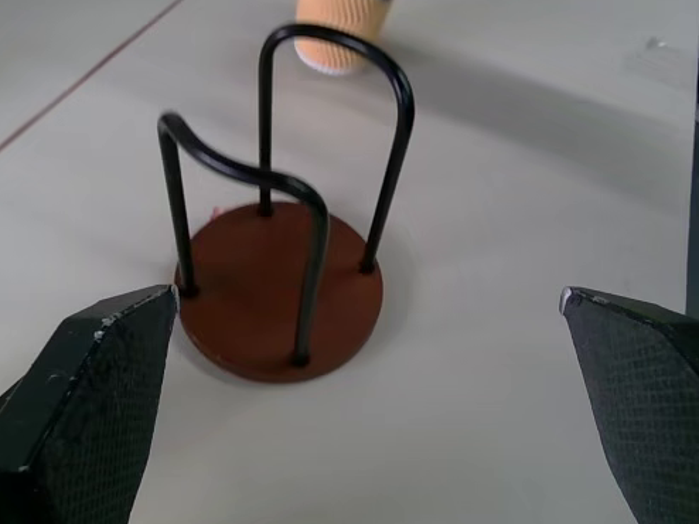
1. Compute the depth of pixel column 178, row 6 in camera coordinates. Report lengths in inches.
Its depth is about 16.2 in.
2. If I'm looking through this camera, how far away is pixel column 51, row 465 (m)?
Maybe 0.057 m.
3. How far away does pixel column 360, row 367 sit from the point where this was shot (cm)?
I'd say 26.6 cm.
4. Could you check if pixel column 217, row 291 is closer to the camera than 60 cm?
yes
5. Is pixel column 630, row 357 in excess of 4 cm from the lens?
yes
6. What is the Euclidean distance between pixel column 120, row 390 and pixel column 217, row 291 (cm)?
About 19.4 cm, straight-line.
